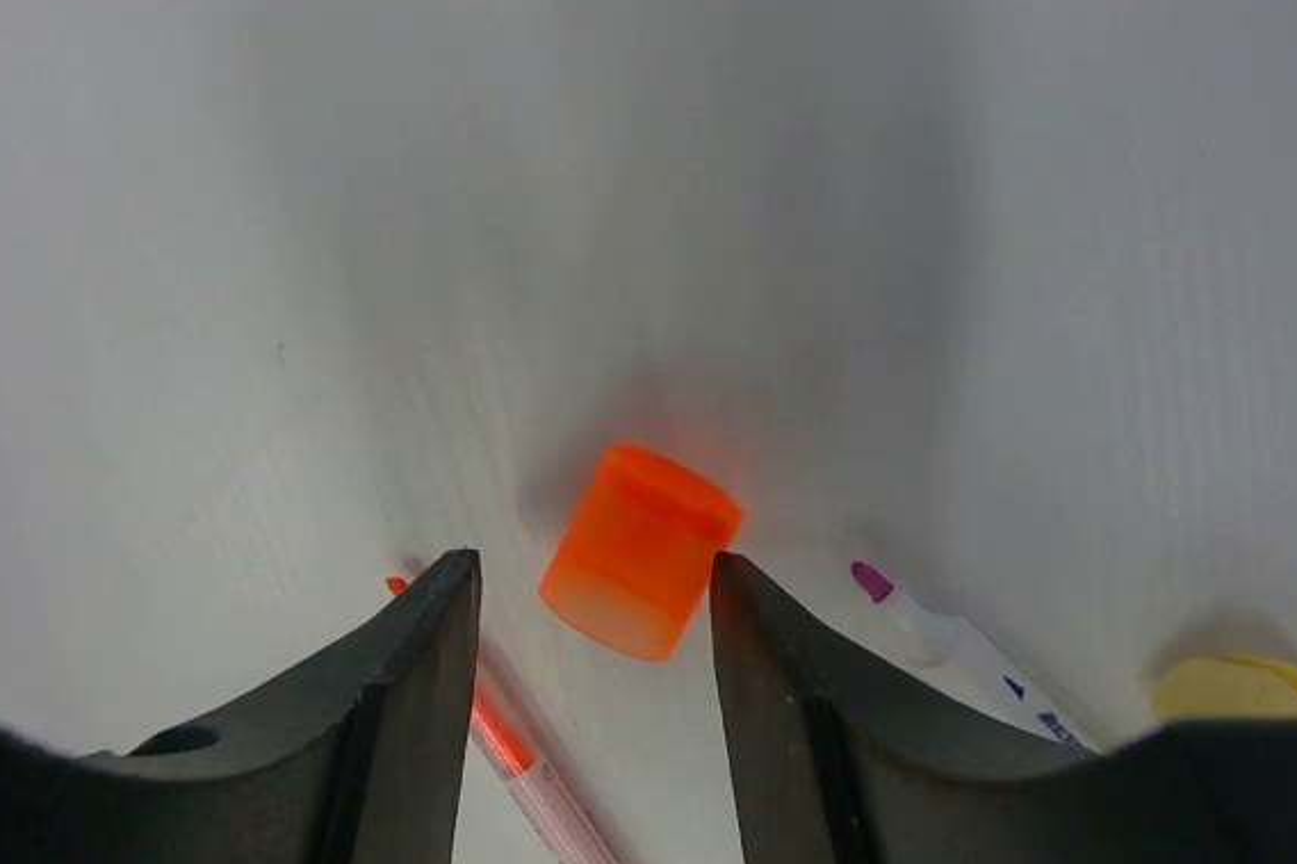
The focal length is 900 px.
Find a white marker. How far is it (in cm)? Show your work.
Position in the image: (937, 641)
Opposite edges: (872, 598), (1075, 725)
Apparent size = √((1075 − 872)² + (725 − 598)²) = 239 px
True size ≈ 4.3 cm
Distance from the camera = focal length × true size ÷ apparent size = 900 × 4.3 ÷ 239 = 16.2 cm
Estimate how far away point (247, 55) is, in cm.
14.9
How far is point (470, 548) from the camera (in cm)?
16.9
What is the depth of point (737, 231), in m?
0.144
